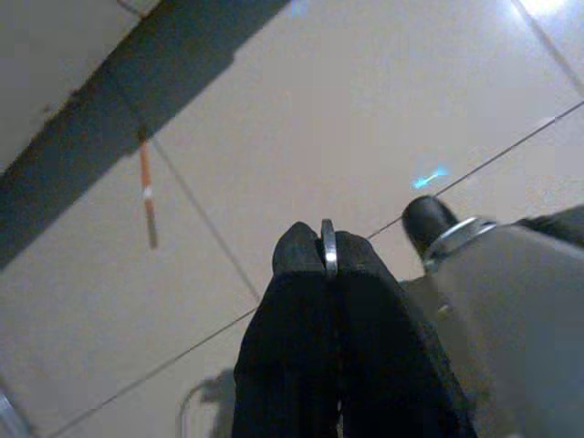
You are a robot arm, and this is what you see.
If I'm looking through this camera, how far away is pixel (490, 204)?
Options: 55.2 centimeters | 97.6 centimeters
55.2 centimeters
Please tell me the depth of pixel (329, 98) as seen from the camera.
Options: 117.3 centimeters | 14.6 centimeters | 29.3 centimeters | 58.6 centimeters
58.6 centimeters
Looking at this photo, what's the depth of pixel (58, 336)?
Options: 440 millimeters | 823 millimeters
823 millimeters
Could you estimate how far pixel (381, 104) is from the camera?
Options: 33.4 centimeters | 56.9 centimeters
56.9 centimeters
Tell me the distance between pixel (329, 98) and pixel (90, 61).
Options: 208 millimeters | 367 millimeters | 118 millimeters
367 millimeters
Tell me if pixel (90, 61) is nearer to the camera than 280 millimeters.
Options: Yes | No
No
